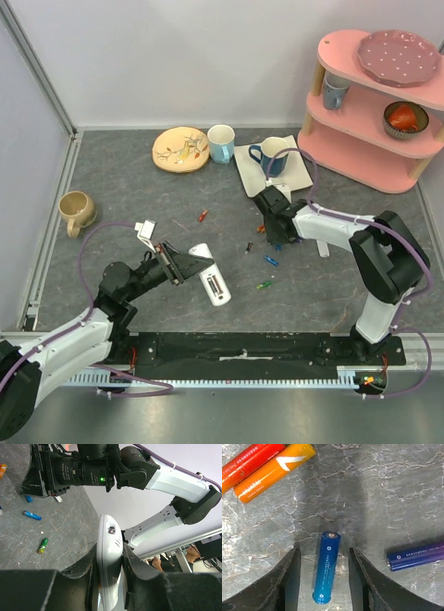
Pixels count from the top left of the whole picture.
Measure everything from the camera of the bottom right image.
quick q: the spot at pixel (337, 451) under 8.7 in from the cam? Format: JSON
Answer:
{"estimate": true}
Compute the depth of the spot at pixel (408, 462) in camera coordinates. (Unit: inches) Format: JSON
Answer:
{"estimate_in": 5.4}
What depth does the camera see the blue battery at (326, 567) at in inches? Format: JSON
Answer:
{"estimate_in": 5.9}
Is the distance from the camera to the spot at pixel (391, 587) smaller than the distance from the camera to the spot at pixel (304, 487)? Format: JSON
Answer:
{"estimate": true}
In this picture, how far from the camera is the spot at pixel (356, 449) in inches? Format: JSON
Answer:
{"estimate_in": 5.2}
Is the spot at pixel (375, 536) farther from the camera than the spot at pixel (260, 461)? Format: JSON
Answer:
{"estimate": true}
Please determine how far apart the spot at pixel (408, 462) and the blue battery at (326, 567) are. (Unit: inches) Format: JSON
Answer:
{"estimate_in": 2.8}
